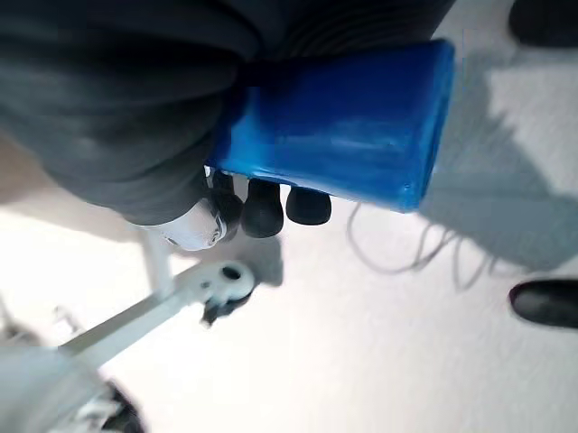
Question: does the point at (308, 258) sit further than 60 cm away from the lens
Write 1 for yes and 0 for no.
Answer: 0

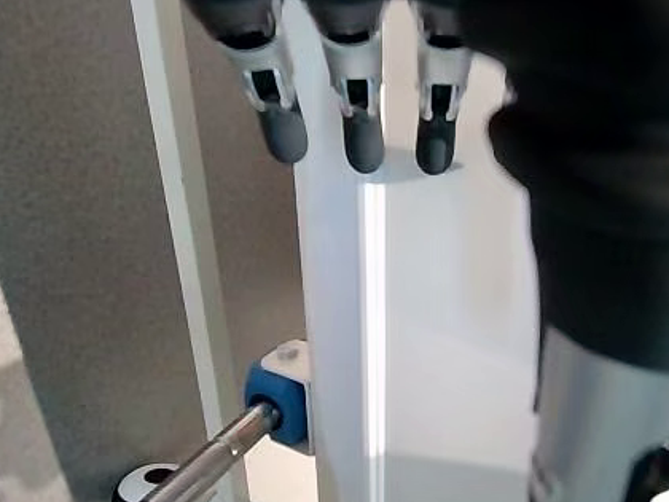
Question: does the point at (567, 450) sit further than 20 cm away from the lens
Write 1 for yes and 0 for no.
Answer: 0

